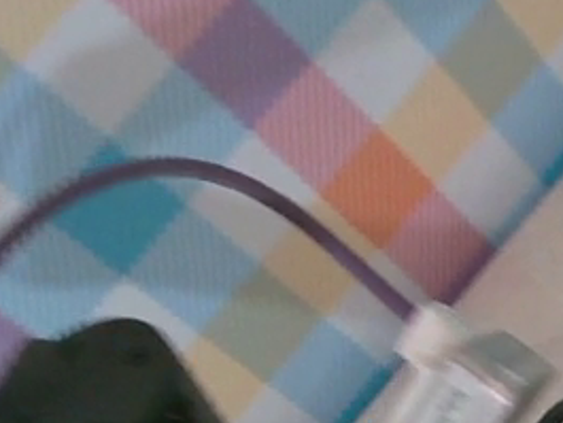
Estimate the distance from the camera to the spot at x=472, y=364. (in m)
About 0.235 meters.
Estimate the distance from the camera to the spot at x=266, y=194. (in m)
About 0.799 meters.
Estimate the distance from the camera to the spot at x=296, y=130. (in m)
About 0.800 meters.
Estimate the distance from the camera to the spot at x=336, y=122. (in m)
About 0.809 meters.
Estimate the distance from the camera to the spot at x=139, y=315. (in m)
About 0.787 meters.
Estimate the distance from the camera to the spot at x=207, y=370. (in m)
About 0.813 meters.
